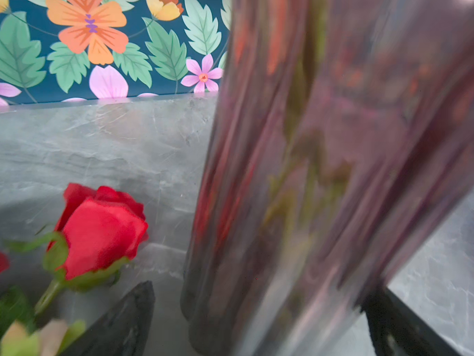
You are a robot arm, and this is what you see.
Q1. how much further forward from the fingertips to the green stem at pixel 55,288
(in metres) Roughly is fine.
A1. 0.03

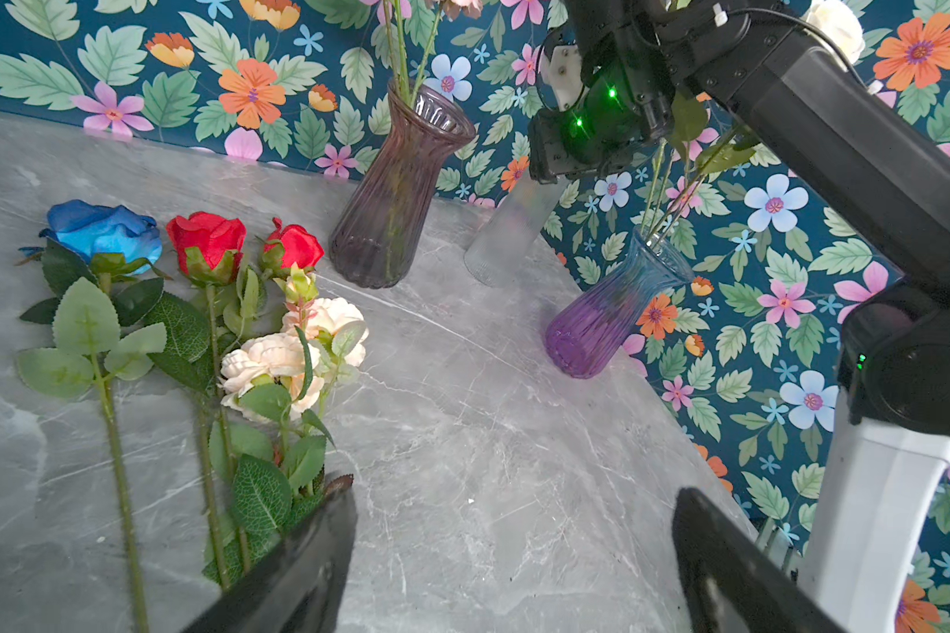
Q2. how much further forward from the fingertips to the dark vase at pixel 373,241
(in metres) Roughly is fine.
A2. 0.36

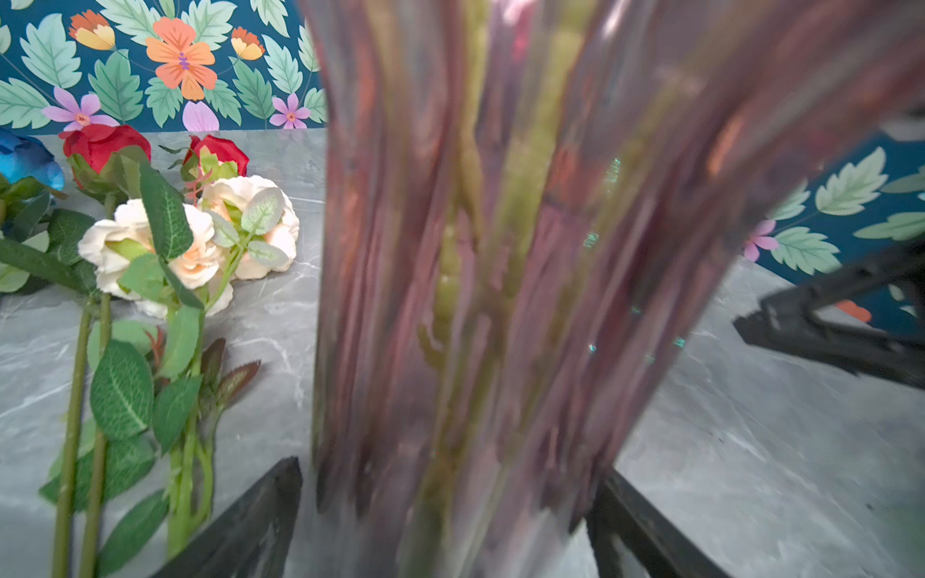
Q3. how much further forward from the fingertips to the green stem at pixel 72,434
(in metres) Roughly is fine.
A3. 0.05

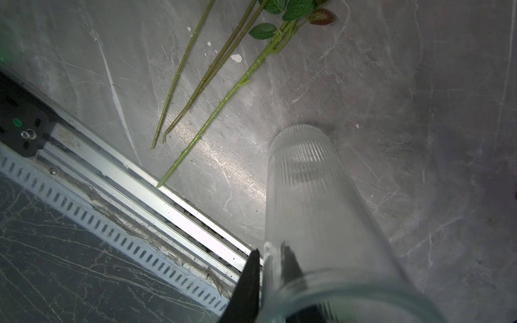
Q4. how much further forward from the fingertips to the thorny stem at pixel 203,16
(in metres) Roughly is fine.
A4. 0.20

